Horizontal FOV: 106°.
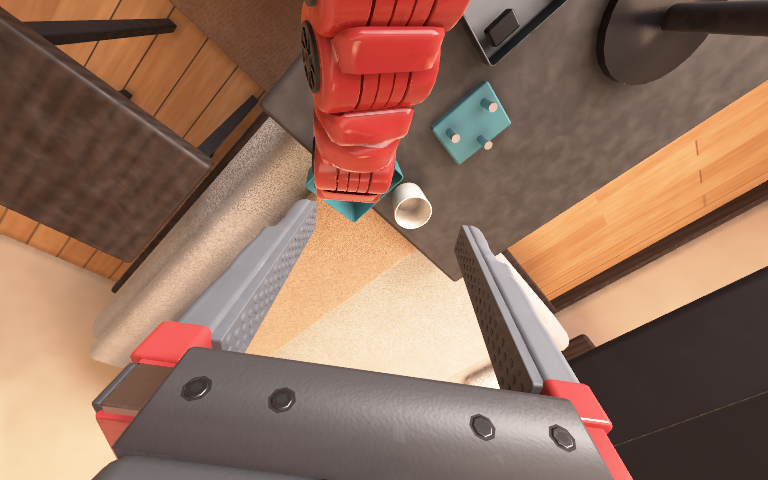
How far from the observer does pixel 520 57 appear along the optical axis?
2.193 ft

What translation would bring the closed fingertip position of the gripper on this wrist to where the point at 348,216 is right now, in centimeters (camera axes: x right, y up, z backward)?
(-9.5, 5.3, -60.1)

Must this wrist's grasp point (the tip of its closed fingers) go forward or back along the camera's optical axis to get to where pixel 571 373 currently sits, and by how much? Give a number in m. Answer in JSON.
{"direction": "back", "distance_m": 0.086}

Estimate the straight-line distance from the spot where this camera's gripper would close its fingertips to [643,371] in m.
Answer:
0.280

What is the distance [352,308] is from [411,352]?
0.495 m

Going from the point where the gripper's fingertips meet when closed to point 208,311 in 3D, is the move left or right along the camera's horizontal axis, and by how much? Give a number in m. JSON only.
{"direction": "left", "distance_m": 0.050}

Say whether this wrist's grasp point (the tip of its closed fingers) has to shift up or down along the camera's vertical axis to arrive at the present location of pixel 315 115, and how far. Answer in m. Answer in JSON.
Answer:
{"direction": "up", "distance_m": 0.100}

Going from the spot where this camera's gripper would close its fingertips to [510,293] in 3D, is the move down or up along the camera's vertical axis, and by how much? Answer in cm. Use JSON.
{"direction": "down", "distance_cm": 2.8}

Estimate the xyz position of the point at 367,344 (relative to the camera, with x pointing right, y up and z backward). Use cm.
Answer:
(-8.2, -52.2, -147.2)

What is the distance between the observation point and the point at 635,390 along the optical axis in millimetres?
261

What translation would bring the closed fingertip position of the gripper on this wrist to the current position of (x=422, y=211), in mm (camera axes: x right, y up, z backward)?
(107, 73, -663)

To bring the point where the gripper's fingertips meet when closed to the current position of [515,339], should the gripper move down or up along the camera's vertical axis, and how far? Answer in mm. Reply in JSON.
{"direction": "down", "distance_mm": 39}

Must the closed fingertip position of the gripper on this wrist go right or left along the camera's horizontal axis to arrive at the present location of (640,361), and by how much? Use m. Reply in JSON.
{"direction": "right", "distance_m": 0.232}

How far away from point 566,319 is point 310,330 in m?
2.154

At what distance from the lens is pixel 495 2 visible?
23.57 inches

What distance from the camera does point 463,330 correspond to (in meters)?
1.506

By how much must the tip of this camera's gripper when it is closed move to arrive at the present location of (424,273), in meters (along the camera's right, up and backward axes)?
(0.166, -0.146, -1.052)

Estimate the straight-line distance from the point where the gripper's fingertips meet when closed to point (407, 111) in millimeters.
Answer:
121

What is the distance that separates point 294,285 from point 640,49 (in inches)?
44.28

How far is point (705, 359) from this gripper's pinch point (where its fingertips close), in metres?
0.294
